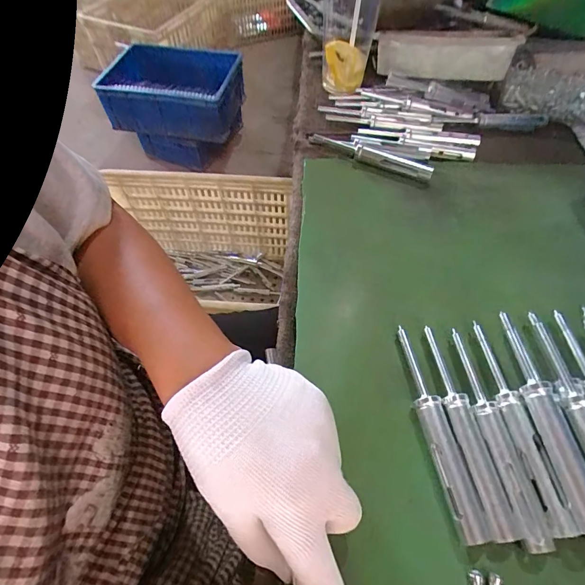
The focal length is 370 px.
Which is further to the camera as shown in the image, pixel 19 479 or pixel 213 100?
pixel 213 100

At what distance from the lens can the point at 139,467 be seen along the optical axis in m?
0.331

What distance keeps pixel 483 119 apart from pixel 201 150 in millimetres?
1023

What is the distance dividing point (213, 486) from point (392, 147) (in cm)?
38.4

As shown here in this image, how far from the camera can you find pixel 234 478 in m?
0.186

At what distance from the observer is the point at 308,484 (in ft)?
0.611

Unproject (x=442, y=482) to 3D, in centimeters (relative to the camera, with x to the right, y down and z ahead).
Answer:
(9.7, 12.3, 24.0)

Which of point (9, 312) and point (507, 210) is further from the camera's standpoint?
point (507, 210)

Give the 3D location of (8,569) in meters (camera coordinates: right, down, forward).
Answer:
(-0.134, 0.131, 0.175)

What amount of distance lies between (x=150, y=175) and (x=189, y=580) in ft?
2.539

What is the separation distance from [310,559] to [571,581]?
0.552ft

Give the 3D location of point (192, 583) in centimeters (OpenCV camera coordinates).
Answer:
(-9.2, 26.8, 34.1)

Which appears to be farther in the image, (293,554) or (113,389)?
(113,389)

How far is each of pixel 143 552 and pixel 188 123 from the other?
45.52 inches

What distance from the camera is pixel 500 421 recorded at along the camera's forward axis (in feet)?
0.845

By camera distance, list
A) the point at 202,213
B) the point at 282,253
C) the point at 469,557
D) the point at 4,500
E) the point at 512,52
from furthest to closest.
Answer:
the point at 282,253 → the point at 202,213 → the point at 512,52 → the point at 469,557 → the point at 4,500

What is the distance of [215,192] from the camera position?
884 millimetres

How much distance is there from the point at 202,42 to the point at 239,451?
1703mm

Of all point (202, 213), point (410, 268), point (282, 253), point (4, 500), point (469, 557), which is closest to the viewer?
point (4, 500)

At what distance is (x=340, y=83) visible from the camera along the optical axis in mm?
519

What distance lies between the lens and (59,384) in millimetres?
214

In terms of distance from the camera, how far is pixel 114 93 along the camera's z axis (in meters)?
1.085

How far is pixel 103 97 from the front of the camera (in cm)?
110.7
